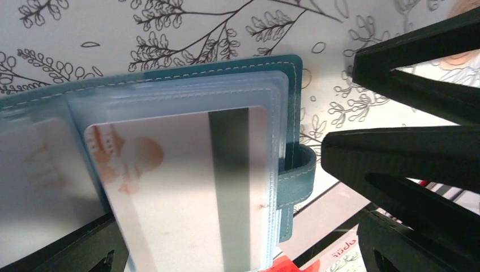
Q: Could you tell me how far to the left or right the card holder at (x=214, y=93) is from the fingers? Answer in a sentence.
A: The left/right displacement of the card holder at (x=214, y=93) relative to the tool tip is 1.0 cm left.
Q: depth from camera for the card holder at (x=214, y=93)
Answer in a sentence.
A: The range from the camera to the card holder at (x=214, y=93) is 7.4 cm.
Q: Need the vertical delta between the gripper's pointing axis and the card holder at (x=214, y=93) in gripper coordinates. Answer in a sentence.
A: Aligning the fingers with the card holder at (x=214, y=93), as seen in the wrist camera, takes a vertical move of 5.1 cm up.
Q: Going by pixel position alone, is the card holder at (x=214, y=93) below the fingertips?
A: No.
